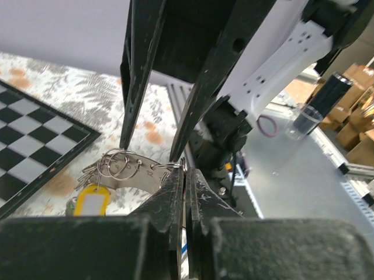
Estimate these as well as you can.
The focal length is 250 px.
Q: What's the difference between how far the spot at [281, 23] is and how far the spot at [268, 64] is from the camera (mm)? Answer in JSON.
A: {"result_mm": 277}
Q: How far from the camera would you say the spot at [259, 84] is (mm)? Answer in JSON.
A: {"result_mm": 442}
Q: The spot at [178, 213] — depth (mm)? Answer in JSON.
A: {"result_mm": 81}
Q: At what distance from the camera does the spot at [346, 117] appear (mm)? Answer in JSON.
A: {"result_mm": 3188}
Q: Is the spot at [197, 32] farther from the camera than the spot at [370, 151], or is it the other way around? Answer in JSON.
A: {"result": "spot at [370, 151]"}
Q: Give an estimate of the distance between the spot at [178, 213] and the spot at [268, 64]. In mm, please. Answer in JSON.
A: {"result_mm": 423}
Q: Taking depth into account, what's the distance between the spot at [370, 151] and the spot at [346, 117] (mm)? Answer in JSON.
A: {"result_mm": 754}
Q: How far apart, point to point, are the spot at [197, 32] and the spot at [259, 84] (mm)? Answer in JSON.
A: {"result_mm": 301}
